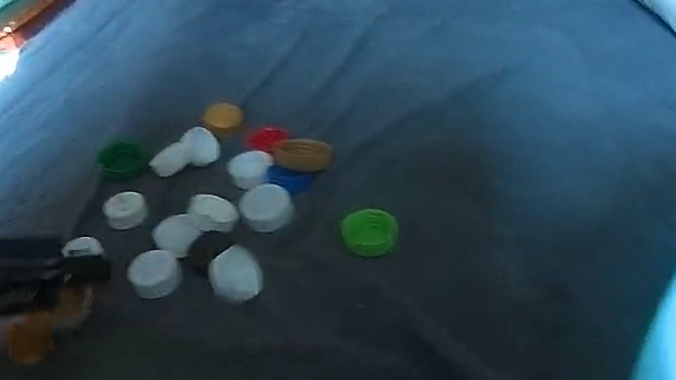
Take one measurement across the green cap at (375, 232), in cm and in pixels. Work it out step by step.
Actual span ≈ 3.3 cm
Edges: (340, 232), (397, 232)
Span in the image = 397 - 340 = 57 px
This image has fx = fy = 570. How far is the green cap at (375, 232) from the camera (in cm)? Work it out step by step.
Distance from the camera = focal length · actual span / span in the image = 570 · 3.3 / 57 = 33.0 cm
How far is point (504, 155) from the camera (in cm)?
38.6
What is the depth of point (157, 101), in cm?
48.6
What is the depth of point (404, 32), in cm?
52.1
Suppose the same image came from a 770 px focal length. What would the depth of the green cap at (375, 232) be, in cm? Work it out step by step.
Distance from the camera = focal length · actual span / span in the image = 770 · 3.3 / 57 = 44.6 cm
